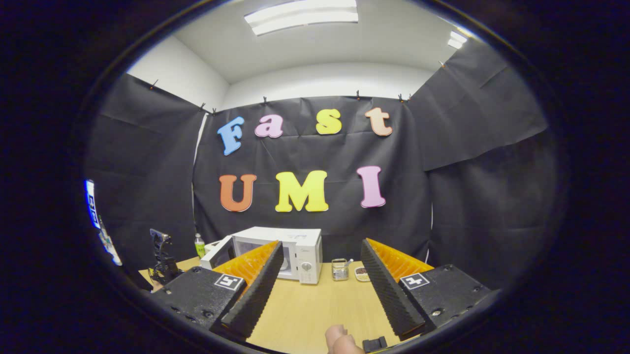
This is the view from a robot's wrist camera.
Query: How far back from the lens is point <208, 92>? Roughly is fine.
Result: I'd estimate 54 inches.
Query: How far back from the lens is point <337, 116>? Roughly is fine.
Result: I'd estimate 45 inches.
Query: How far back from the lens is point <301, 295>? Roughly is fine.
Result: I'd estimate 19 inches.
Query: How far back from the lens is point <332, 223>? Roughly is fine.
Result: I'd estimate 39 inches.
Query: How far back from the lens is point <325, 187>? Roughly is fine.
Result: I'd estimate 41 inches.
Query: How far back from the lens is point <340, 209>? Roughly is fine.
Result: I'd estimate 40 inches.
